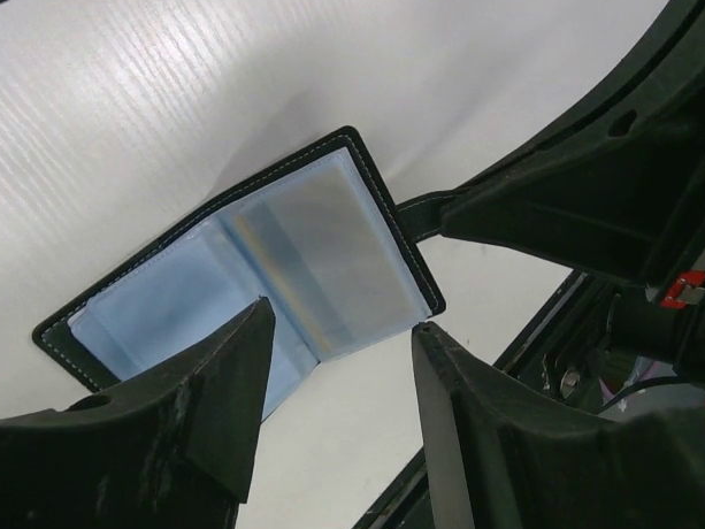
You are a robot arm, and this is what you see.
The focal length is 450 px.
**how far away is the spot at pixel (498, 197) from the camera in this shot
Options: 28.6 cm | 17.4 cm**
17.4 cm

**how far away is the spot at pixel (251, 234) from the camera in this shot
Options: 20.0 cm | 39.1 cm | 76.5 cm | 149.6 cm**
20.0 cm

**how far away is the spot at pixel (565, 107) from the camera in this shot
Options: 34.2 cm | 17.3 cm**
34.2 cm

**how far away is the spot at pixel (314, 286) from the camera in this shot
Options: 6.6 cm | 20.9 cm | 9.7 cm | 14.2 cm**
20.9 cm

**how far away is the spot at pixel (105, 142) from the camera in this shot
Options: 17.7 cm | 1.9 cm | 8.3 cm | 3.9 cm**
17.7 cm

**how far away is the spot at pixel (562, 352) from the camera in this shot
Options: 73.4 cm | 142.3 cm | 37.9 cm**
37.9 cm

